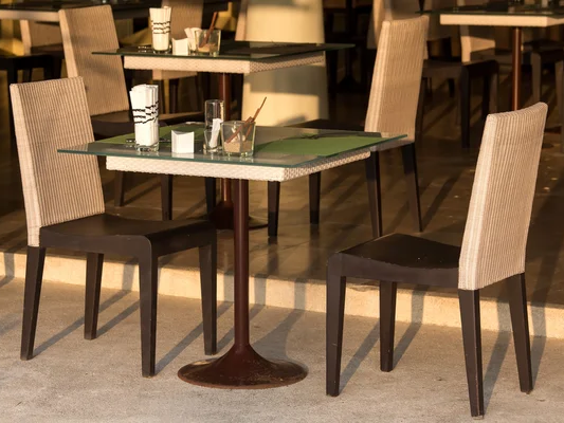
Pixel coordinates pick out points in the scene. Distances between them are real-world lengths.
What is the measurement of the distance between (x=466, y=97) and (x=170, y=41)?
3.18 m

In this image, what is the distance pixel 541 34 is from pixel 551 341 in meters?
10.4

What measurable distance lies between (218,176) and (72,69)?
3.61 meters

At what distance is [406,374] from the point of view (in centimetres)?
589

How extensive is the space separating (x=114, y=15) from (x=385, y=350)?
6141mm

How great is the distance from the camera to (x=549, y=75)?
50.5ft

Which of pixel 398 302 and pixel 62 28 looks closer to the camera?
pixel 398 302

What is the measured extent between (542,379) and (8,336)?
1.97 meters

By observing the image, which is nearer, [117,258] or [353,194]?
[117,258]

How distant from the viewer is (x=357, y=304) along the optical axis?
679 cm

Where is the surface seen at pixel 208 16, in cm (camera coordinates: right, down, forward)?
(-60, -160, 1465)

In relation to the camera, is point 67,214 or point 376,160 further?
point 376,160

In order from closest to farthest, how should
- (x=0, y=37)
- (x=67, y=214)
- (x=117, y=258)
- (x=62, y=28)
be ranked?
1. (x=67, y=214)
2. (x=117, y=258)
3. (x=62, y=28)
4. (x=0, y=37)

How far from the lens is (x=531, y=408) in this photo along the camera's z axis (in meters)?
5.46

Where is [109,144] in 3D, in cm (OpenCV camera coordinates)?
(-55, -22, 573)

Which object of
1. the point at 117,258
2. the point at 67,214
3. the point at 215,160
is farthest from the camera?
the point at 117,258

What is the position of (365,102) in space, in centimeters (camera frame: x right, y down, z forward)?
(63, -83, 1351)

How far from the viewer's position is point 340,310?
5557 millimetres

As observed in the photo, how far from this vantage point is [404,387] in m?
5.72

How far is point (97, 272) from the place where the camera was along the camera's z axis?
21.3 feet

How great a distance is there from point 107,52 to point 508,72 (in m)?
8.20

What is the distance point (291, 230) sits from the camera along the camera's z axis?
8167 mm

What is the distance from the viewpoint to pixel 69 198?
6.30m
